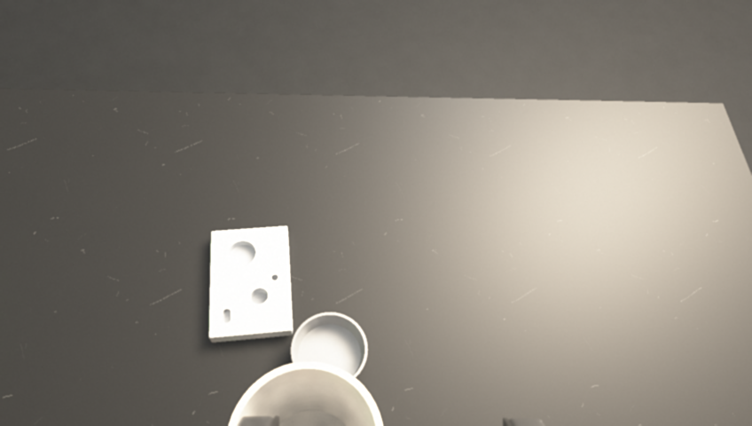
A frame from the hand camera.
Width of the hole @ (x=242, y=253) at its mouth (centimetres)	2 centimetres
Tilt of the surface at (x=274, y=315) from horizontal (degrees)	0°
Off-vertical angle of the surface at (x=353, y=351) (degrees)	90°
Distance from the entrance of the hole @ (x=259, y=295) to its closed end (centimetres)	1 centimetre
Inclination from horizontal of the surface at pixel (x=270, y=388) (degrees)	88°
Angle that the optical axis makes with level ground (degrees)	61°
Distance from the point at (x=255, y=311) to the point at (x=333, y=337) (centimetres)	7 centimetres
